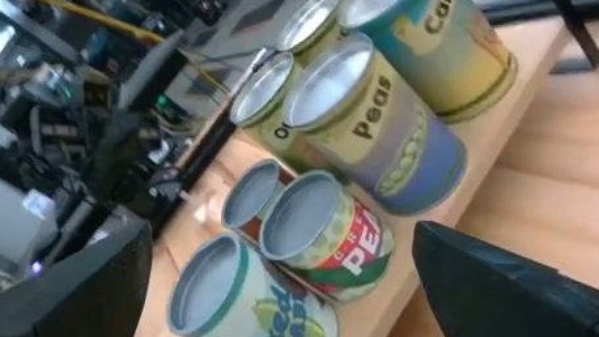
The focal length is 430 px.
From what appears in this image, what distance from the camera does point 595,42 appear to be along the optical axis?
0.31 metres

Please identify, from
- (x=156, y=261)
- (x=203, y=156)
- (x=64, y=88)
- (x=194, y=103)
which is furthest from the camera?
(x=194, y=103)

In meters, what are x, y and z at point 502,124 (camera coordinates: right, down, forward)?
(0.125, -0.027, 0.279)

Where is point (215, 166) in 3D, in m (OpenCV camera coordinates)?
(-0.146, -0.003, 0.717)

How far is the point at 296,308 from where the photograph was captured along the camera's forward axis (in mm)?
247

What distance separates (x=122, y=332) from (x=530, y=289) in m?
0.08

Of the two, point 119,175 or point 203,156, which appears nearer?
point 119,175

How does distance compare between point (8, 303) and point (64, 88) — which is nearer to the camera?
point (8, 303)

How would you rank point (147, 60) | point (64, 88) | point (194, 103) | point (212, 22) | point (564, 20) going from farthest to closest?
point (212, 22) → point (194, 103) → point (147, 60) → point (64, 88) → point (564, 20)

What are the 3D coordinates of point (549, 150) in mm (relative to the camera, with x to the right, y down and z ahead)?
(161, -12, 295)

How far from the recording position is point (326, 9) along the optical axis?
0.33 meters

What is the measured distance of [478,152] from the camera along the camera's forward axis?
0.913 ft

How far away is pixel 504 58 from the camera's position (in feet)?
0.94

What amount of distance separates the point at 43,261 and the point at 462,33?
1.06m

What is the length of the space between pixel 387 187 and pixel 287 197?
0.07 metres

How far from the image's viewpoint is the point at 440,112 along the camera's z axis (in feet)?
0.99

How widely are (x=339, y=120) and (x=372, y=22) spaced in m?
0.07

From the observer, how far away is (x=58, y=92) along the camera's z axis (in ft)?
1.74

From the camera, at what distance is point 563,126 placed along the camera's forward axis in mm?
299

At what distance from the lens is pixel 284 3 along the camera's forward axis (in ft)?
15.09

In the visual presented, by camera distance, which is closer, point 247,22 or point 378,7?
point 378,7

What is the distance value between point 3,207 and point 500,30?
5.21m

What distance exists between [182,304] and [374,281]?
11.8cm
